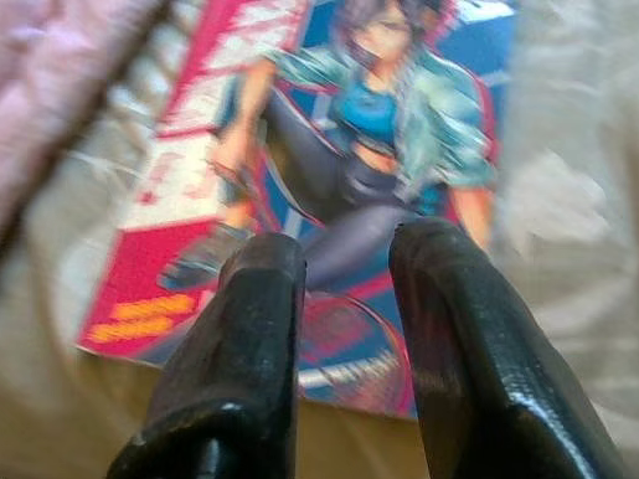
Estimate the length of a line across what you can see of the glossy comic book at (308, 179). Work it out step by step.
True size: about 14.8 cm
Endpoints: (154, 146), (490, 218)
Size in the image = sqrt((490 - 154)^2 + (218 - 146)^2) = 344 px
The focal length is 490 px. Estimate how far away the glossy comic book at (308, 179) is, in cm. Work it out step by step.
Distance from the camera = focal length * true size / size in the image = 490 * 14.8 / 344 = 21.1 cm
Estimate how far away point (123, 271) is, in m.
0.200
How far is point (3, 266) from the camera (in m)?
0.209
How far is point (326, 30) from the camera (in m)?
0.223
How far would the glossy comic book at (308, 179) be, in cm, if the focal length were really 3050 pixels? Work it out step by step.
Distance from the camera = focal length * true size / size in the image = 3050 * 14.8 / 344 = 131.2 cm
